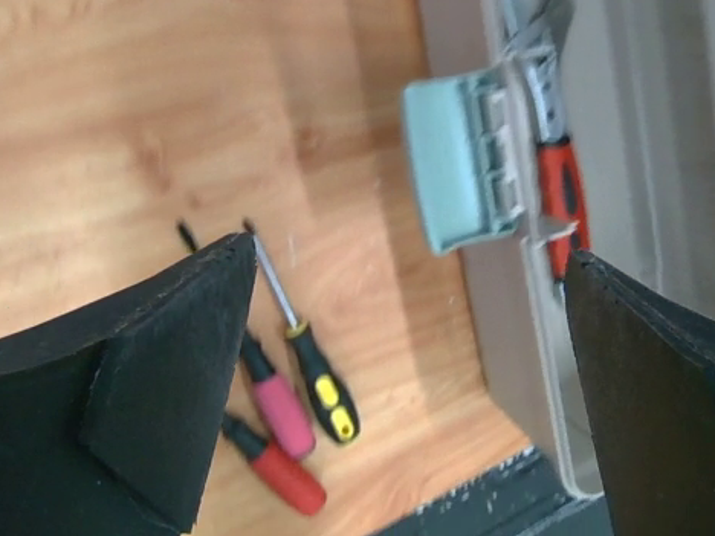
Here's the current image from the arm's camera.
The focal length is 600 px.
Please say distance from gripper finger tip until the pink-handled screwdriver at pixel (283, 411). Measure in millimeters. 256 millimeters.
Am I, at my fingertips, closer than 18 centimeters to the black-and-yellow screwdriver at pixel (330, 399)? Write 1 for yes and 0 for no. 0
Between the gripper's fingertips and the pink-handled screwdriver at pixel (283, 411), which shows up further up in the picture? The gripper's fingertips.
